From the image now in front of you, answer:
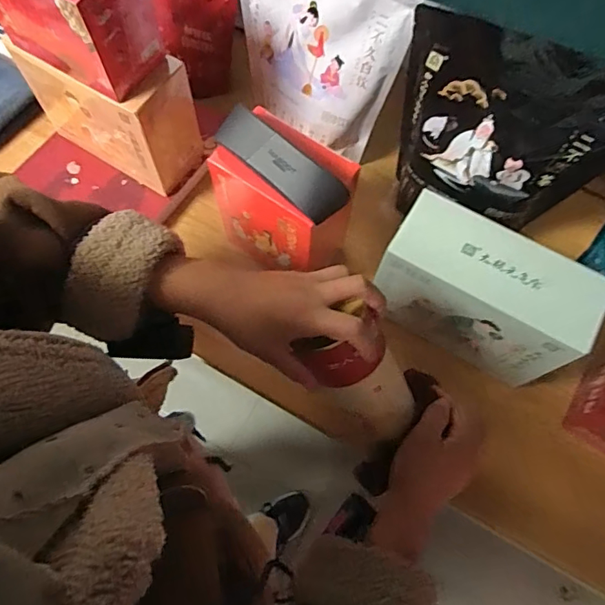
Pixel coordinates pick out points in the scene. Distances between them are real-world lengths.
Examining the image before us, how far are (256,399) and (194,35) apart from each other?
966 millimetres

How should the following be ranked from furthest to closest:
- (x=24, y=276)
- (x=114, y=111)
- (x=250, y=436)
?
(x=250, y=436)
(x=114, y=111)
(x=24, y=276)

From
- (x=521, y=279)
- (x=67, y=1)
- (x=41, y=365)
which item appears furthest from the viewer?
(x=521, y=279)

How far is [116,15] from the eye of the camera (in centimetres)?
43.4

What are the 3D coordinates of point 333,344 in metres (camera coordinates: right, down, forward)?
(0.024, 0.033, 0.375)

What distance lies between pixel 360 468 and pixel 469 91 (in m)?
0.392

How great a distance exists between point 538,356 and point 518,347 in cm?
1.9

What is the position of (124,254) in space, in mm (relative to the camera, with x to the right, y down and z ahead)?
(-136, -36, 363)

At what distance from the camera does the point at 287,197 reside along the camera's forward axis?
0.459 metres

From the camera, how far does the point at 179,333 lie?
413 millimetres

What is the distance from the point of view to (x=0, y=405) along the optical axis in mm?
219

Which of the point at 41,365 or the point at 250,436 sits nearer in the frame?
the point at 41,365

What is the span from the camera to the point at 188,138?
611 millimetres

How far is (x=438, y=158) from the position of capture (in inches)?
21.84

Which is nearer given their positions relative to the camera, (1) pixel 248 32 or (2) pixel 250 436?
(1) pixel 248 32

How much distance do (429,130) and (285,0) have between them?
0.729 feet

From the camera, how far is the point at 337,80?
0.575 meters

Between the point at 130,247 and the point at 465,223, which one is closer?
the point at 130,247

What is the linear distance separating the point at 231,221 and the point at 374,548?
1.236ft

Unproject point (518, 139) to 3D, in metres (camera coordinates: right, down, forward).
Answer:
(0.215, -0.162, 0.489)

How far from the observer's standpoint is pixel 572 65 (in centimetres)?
42.2

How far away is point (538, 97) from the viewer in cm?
45.5

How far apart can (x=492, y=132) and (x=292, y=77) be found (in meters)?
0.252
